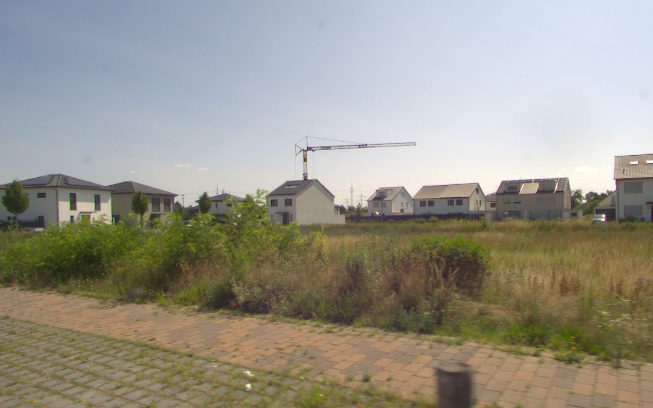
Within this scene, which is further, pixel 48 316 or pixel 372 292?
pixel 48 316

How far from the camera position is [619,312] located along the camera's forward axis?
5.00 metres

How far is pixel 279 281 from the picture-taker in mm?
7087

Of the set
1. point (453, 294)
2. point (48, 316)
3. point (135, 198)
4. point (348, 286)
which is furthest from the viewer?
point (135, 198)

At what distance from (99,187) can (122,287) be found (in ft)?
216

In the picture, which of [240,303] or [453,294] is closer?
[453,294]

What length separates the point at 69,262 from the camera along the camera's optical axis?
35.0 ft

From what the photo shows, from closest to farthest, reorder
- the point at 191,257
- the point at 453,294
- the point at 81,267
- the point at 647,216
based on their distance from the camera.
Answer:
1. the point at 453,294
2. the point at 191,257
3. the point at 81,267
4. the point at 647,216

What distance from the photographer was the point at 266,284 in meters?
7.25

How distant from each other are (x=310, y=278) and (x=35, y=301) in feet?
17.8

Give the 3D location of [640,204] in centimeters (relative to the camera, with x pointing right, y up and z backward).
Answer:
(3972, -5, -5336)

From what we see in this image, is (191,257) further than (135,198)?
No

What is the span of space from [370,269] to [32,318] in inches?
206

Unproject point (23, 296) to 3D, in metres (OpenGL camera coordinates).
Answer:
(-5.93, -1.77, -9.17)

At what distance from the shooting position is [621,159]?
194ft

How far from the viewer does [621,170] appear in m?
55.9

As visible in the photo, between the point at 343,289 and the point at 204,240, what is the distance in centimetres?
376

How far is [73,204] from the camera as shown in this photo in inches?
2536

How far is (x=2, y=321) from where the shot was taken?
6991 millimetres

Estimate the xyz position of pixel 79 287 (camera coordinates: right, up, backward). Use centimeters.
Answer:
(-507, -167, -957)

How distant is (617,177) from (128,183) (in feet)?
253

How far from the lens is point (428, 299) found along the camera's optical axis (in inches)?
243

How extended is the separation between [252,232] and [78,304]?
3.60 m
